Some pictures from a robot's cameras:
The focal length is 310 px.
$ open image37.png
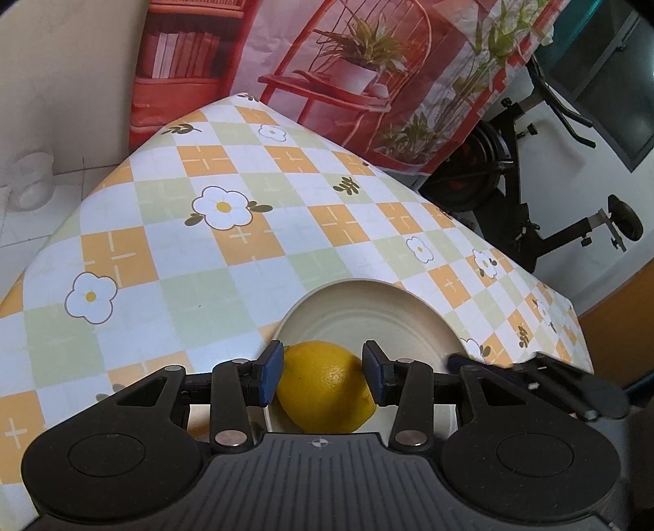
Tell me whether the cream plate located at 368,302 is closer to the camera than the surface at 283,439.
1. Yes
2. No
2
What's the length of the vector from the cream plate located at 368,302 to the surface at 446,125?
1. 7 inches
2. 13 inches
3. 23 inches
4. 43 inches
4
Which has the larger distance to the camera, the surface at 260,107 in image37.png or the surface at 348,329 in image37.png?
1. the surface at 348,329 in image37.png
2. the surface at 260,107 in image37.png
2
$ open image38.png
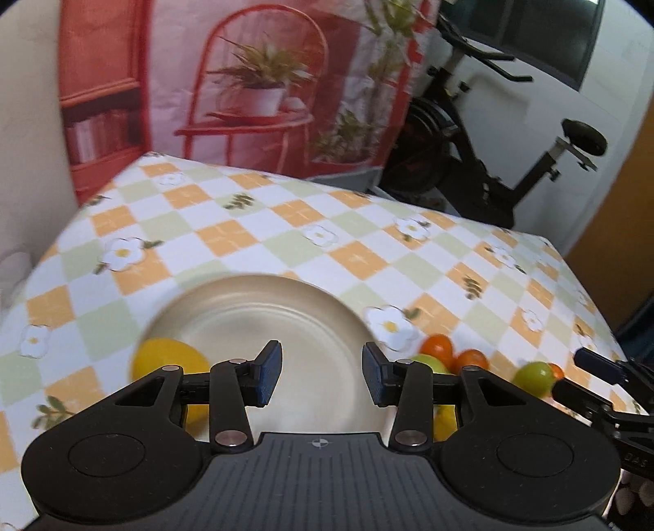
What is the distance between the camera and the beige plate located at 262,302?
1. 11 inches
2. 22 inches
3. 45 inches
1
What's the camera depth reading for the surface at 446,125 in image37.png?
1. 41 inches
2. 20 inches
1
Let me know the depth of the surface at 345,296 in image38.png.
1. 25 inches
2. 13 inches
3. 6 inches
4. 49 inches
2
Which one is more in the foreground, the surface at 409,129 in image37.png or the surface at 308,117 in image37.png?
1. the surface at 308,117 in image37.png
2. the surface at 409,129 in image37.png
1
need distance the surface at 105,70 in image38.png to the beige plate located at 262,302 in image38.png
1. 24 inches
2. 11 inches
1
